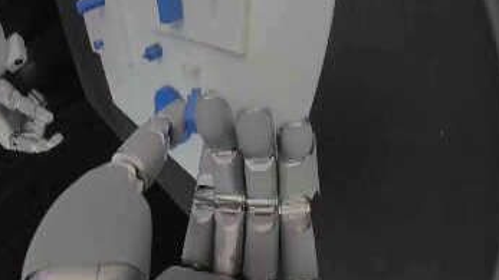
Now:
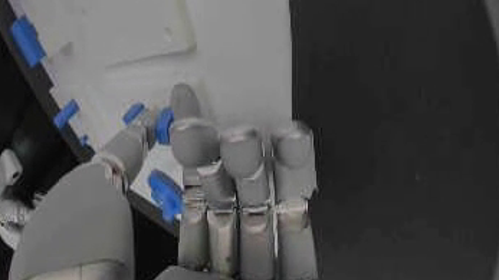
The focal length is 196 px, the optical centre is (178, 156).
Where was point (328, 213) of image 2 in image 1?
[345, 179]
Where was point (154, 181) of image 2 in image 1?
[162, 97]
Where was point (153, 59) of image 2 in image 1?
out of view
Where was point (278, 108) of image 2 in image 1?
[323, 22]
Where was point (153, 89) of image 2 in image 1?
out of view
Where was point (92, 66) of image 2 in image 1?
out of view
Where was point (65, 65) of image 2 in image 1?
out of view
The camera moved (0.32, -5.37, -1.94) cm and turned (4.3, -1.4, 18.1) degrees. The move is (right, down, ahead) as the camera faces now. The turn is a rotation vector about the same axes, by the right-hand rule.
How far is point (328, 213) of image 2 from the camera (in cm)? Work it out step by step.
Match in image 1: (345, 179)
Lens distortion: too large to triangulate
Depth by eye ≈ 12.8 cm
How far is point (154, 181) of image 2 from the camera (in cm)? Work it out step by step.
Match in image 1: (162, 97)
Lens distortion: too large to triangulate
Depth by eye ≈ 23.9 cm
